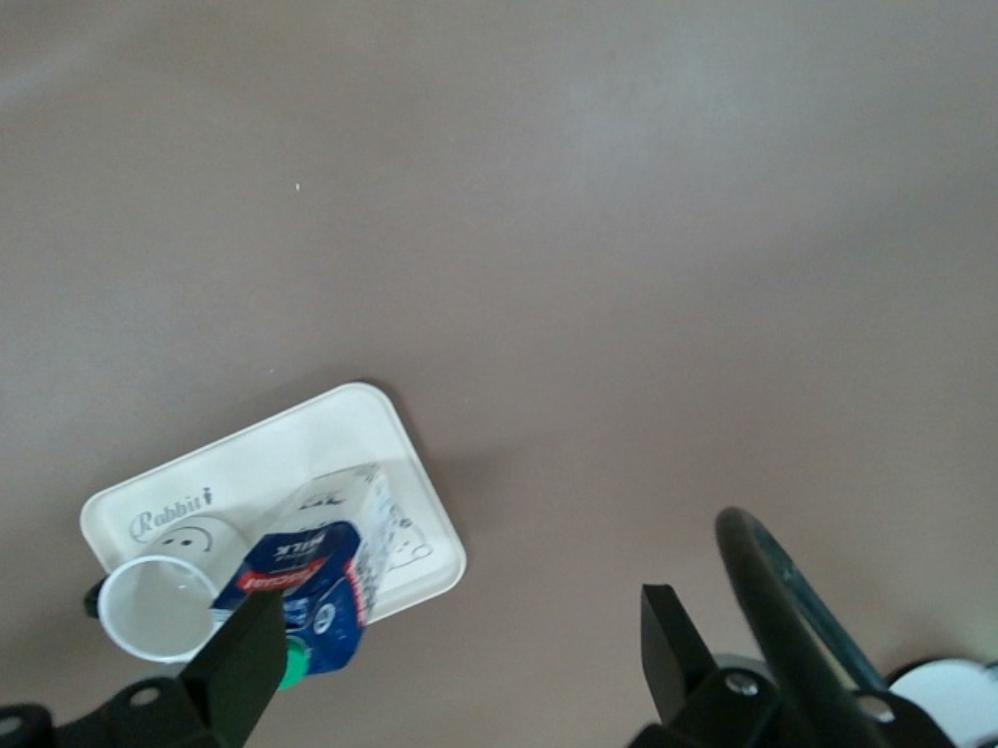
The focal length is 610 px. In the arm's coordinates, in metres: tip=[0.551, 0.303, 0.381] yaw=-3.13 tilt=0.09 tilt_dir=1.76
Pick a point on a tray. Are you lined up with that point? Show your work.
Tray: pixel (298, 452)
Spot straight below the gripper: (479, 355)
Offset right in the picture ≈ -0.165 m
Offset up in the picture ≈ -0.085 m
Picture right, in the arm's axes = (cos(yaw), sin(yaw)) = (cos(-3.13), sin(-3.13)) = (-1.000, -0.012)
Picture up, in the arm's axes = (-sin(yaw), cos(yaw)) = (0.012, -1.000)
Move = offset right · picture right + offset up · picture up = -0.165 · (-1.000, -0.012) + (-0.085) · (0.012, -1.000) = (0.164, 0.087) m
Target = tip + move = (0.551, 0.303) + (0.164, 0.087) = (0.715, 0.390) m
Length of the move = √(0.164² + 0.087²) = 0.186 m
Lined up (within 0.02 m)? 0.186 ≥ 0.02, so no
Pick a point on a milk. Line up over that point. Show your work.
Milk: pixel (314, 578)
Spot straight below the gripper: (479, 355)
Offset right in the picture ≈ -0.102 m
Offset up in the picture ≈ -0.106 m
Picture right, in the arm's axes = (cos(yaw), sin(yaw)) = (cos(-3.13), sin(-3.13)) = (-1.000, -0.012)
Picture up, in the arm's axes = (-sin(yaw), cos(yaw)) = (0.012, -1.000)
Move = offset right · picture right + offset up · picture up = -0.102 · (-1.000, -0.012) + (-0.106) · (0.012, -1.000) = (0.101, 0.107) m
Target = tip + move = (0.551, 0.303) + (0.101, 0.107) = (0.652, 0.410) m
Length of the move = √(0.101² + 0.107²) = 0.147 m
Lined up already (within 0.02 m)? 0.147 ≥ 0.02, so no
